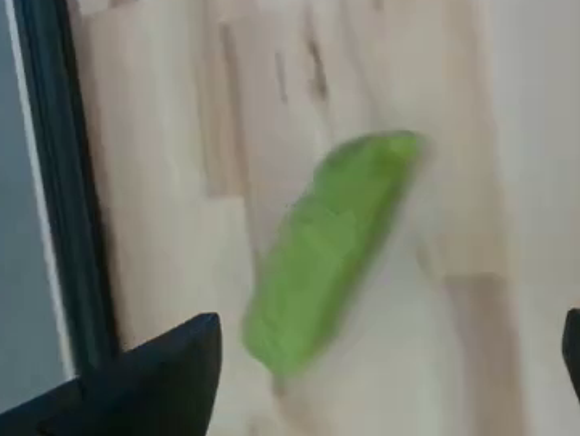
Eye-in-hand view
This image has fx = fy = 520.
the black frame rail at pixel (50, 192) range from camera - 0.32 meters
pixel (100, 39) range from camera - 0.32 meters
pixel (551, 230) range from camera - 0.23 meters
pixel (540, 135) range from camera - 0.23 meters
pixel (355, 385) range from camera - 0.27 meters
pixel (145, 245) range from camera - 0.31 meters
